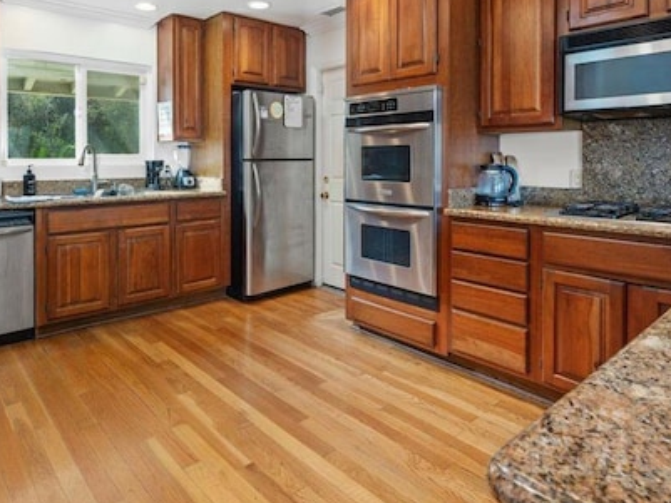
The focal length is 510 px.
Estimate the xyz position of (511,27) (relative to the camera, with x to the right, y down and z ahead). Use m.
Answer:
(0.98, -1.27, 2.94)

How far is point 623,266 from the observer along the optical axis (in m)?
2.39

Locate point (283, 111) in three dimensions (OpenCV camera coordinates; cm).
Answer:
(-45, -119, 424)

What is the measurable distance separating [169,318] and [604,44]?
320 cm

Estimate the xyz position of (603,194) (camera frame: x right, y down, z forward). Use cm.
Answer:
(145, -32, 300)

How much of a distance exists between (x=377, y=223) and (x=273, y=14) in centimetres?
210

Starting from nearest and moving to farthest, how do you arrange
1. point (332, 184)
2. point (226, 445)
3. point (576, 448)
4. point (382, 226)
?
point (576, 448) < point (226, 445) < point (382, 226) < point (332, 184)

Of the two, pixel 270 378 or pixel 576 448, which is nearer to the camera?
pixel 576 448

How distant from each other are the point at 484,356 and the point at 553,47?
1.69 meters

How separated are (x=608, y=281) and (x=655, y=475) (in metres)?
2.16

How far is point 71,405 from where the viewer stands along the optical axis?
240 centimetres

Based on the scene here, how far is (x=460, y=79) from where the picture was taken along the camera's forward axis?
2.99 meters

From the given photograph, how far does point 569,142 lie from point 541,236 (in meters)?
0.82

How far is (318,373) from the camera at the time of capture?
2.91m

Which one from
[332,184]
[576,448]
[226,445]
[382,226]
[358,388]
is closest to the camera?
[576,448]

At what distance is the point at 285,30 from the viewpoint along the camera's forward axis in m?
4.39

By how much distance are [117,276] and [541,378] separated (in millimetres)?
2756

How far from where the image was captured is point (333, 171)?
15.3ft

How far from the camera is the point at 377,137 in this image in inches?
127

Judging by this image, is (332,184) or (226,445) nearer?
(226,445)

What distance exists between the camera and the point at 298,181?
4474 millimetres

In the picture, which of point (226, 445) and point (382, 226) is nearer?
point (226, 445)

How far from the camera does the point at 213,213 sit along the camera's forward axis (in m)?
4.15
